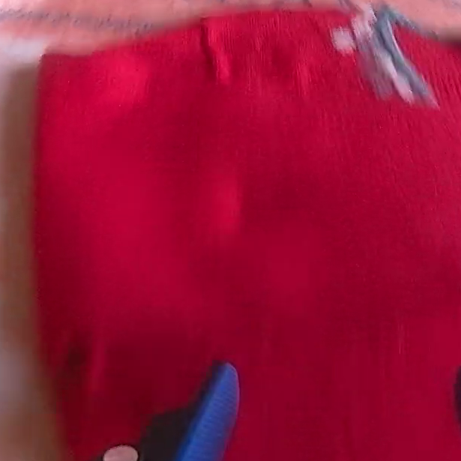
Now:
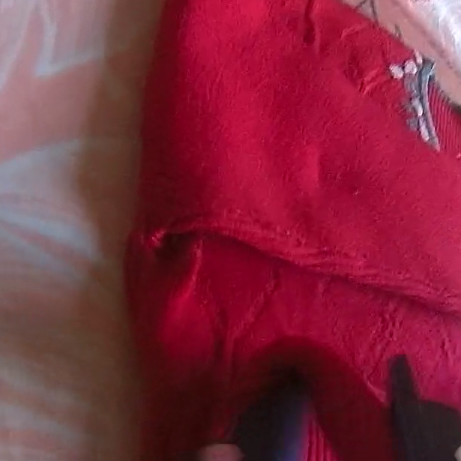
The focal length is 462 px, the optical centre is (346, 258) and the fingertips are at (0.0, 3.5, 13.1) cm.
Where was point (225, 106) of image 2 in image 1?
[99, 205]
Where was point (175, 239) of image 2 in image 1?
[79, 346]
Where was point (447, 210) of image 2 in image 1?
[452, 168]
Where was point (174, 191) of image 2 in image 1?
[57, 310]
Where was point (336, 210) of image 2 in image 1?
[272, 244]
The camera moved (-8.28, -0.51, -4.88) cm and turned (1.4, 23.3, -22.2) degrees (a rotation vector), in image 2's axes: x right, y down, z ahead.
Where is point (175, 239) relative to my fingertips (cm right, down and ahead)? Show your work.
Match in image 1: (79, 346)
Lens distortion: too large to triangulate
Depth ≈ 13.1 cm
Right of the camera ≈ -5.1 cm
Down from the camera ≈ -0.6 cm
From the fingertips = (right, down, depth) − fingertips = (-5.1, -0.6, 13.1) − (0.0, 3.5, 13.1) = (-5.1, -4.1, 0.0) cm
Would closing now pinch that exact spot? no
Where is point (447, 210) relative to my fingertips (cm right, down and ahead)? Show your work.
Match in image 1: (452, 168)
Lens distortion: small
Without the rotation = (452, 168) rotated by (-1.4, -23.3, 22.2) degrees = (290, 191)
Disparity in x = 290 − 447 = -157 px
Pixels from centre = 290 − 346 = -56 px
Depth = (focal length × move right − pixels from centre × move ahead) / disparity = (462 × (-8.28) − (-56) × (-4.88)) / (-157) = (-3825.36 − 273.28) / (-157) = -4098.64 / (-157) = 26.1 cm
Right of the camera = (x − centre x) × depth / focal length = (447 − 346) × 26.1 / 462 = 5.7 cm
Down from the camera = (y − centre y) × depth / focal length = (210 − 258) × 26.1 / 462 = -2.7 cm
From the fingertips = (right, down, depth) − fingertips = (5.7, -2.7, 26.1) − (0.0, 3.5, 13.1) = (5.7, -6.2, 13.0) cm
Would closing now pinch that exact spot? no
